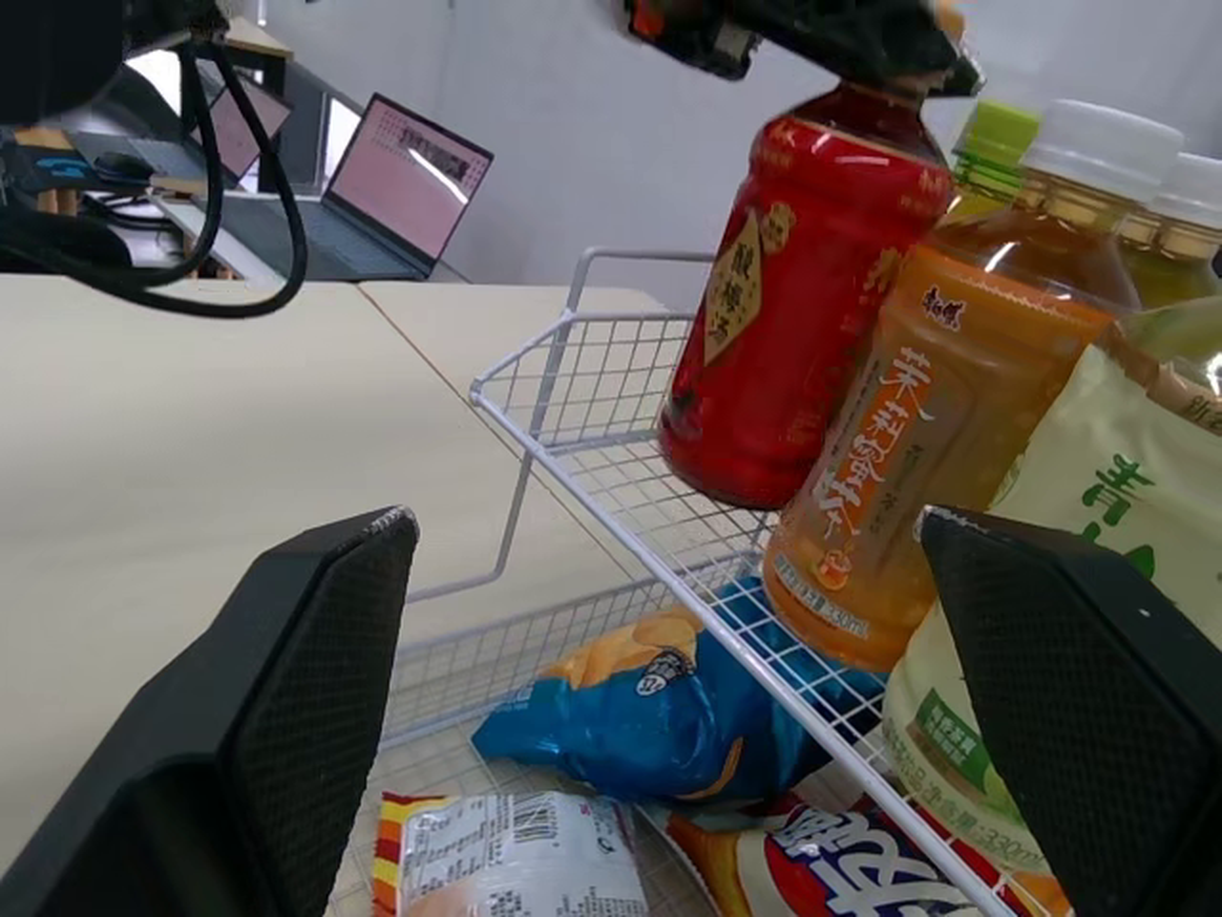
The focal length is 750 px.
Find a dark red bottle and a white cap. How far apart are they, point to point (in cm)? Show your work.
Dark red bottle: pixel (846, 182), depth ~ 19.8 cm
White cap: pixel (1100, 148), depth ~ 16.5 cm
Gap across the image ~ 4.7 cm
Depth gap = 19.8 - 16.5 = 3.3 cm
Straight-line distance = sqrt(gap across the image**2 + depth gap**2) = sqrt(4.7**2 + 3.3**2) = 5.7 cm
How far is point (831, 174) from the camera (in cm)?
19.9
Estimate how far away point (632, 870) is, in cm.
26.3
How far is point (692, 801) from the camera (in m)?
0.285
